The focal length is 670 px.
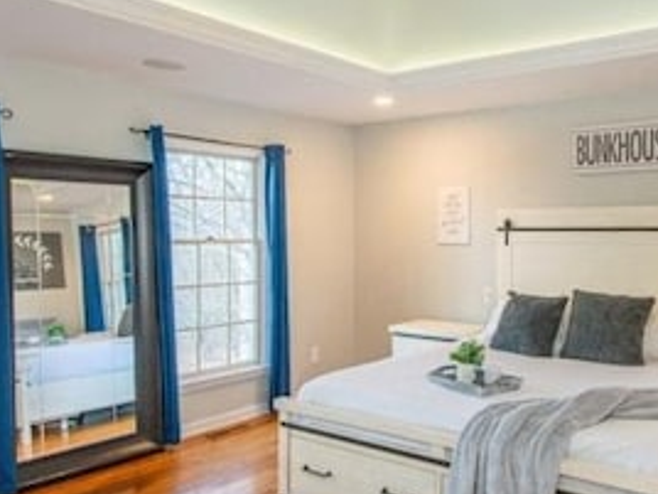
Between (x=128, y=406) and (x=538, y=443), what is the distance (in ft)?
10.2

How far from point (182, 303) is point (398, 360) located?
185cm

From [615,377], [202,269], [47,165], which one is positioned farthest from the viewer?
[202,269]

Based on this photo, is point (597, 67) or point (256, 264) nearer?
point (597, 67)

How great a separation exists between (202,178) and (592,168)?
2.84 meters

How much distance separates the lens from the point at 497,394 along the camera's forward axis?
3.10m

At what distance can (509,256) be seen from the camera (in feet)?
15.9

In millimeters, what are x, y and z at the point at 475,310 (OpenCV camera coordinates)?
(1188, 505, 5257)

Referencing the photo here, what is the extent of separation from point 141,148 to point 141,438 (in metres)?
1.90

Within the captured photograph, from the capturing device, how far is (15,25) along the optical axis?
3619mm

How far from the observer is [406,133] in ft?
18.6

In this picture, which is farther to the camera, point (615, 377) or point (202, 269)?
point (202, 269)

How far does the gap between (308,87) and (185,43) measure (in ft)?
3.56

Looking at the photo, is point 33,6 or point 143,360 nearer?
point 33,6

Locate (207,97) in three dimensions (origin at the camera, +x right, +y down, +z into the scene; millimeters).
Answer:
(-815, -1083, 5056)

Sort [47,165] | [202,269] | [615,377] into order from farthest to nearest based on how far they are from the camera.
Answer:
[202,269] → [47,165] → [615,377]

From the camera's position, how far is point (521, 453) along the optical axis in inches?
99.5

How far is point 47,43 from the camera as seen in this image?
153 inches

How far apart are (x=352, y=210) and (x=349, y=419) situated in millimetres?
3128

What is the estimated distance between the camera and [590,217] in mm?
4402

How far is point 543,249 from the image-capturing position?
4664mm

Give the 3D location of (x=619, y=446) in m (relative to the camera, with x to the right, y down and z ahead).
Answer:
(1.07, 0.73, 2.33)

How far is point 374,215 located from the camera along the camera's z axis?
5.97m
